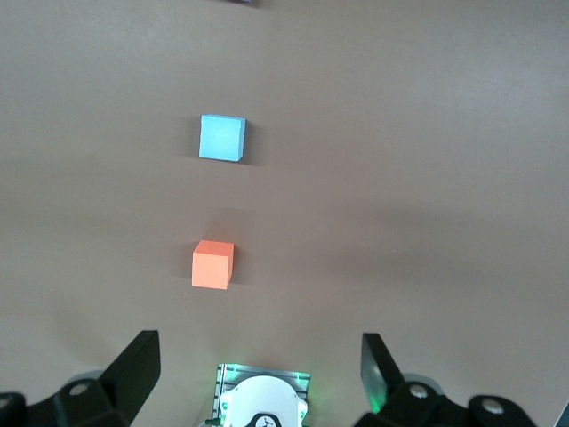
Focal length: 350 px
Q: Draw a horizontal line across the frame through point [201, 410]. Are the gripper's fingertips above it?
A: Yep
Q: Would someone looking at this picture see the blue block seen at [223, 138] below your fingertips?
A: Nope
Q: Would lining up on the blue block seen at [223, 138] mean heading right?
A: Nope
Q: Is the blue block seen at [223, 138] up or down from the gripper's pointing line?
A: Up
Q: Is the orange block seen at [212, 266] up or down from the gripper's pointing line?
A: Down
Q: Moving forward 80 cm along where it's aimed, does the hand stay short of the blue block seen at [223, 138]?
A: Nope
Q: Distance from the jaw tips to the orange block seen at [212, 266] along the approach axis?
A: Around 0.409 m
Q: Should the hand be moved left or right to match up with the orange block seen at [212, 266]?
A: Left
